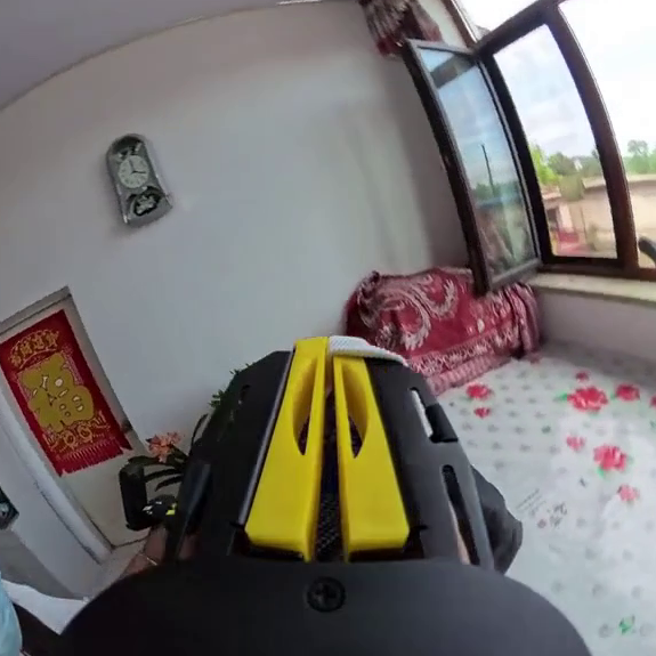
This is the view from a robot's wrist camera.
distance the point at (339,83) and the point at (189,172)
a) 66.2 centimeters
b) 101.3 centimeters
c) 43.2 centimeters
b) 101.3 centimeters

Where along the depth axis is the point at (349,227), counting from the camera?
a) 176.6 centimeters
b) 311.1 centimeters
a) 176.6 centimeters

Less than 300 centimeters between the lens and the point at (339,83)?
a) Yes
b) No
a) Yes

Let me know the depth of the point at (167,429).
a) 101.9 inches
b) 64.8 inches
b) 64.8 inches

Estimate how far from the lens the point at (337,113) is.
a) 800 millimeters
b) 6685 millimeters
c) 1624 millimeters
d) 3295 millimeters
c) 1624 millimeters

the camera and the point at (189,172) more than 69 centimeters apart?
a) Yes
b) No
a) Yes

